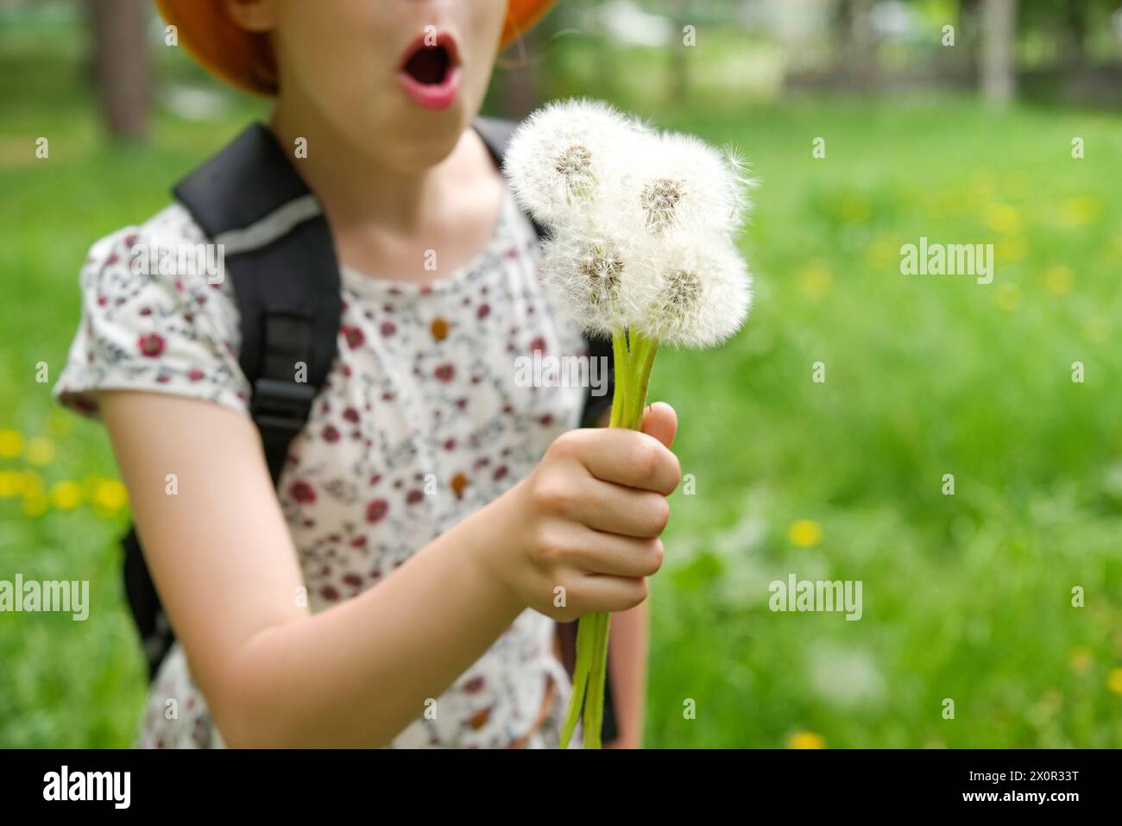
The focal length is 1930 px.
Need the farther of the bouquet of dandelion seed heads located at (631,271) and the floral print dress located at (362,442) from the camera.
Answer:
The farther one is the floral print dress.
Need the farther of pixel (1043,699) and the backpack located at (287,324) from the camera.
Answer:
The farther one is pixel (1043,699).
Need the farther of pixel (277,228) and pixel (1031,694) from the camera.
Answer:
The farther one is pixel (1031,694).
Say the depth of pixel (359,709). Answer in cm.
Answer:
74 centimeters, roughly.
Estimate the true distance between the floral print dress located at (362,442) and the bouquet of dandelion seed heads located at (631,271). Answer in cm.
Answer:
I'd say 27 centimeters.
